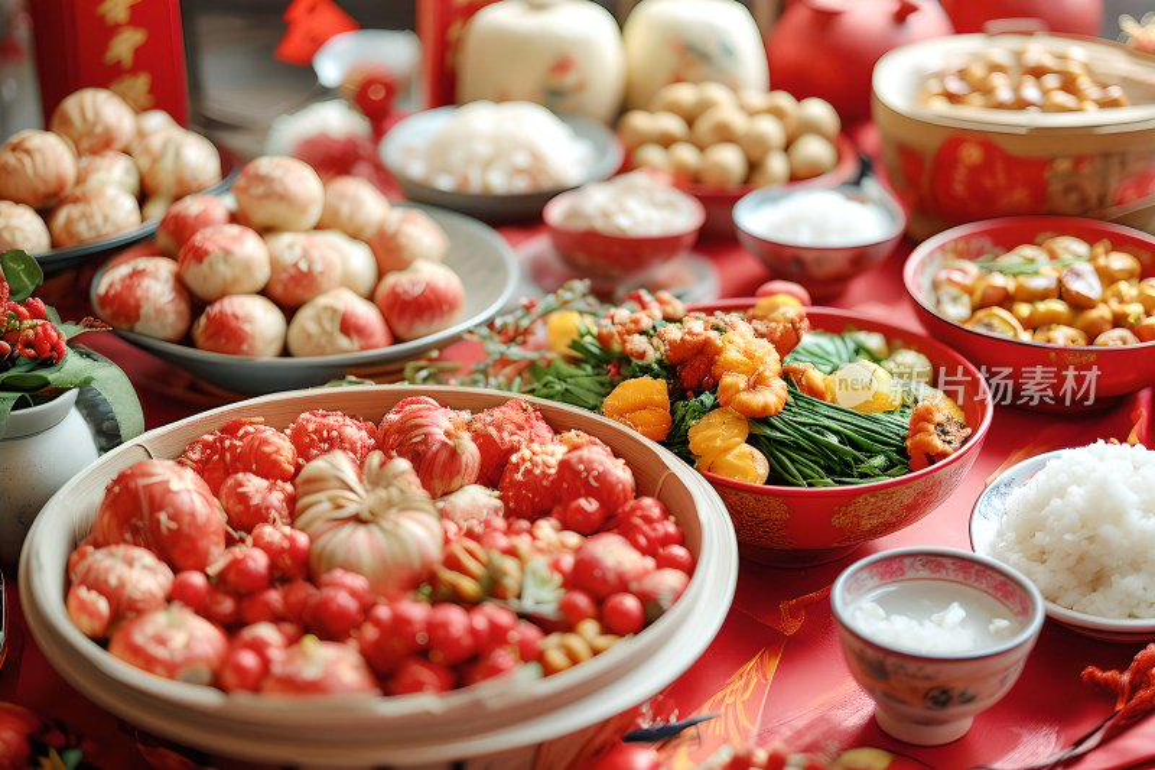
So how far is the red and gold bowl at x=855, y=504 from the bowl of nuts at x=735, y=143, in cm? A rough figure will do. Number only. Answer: 50
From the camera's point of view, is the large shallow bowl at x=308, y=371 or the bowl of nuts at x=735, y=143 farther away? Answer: bowl of nuts
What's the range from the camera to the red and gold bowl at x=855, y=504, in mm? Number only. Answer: 812
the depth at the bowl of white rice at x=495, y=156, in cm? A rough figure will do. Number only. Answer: 124
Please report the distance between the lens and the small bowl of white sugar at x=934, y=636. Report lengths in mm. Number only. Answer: 726
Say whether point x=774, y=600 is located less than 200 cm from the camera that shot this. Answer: yes
